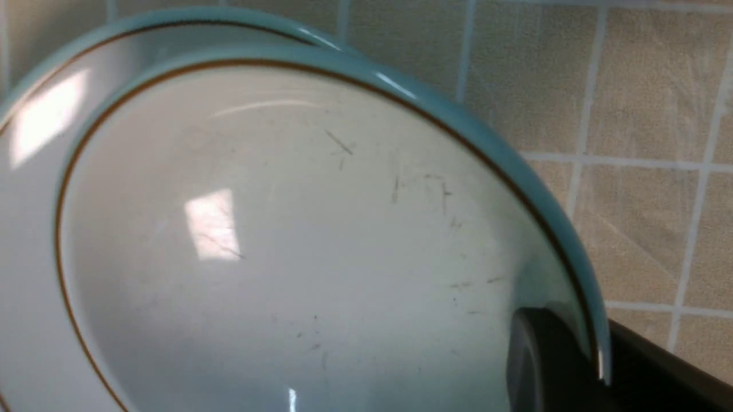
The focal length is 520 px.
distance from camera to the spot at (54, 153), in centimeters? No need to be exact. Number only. 15
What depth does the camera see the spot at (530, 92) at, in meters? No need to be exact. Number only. 0.16
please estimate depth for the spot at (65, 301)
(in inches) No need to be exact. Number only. 6
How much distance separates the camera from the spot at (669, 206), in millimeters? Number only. 165
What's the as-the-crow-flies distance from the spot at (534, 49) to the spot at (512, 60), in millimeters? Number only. 7
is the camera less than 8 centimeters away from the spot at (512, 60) no
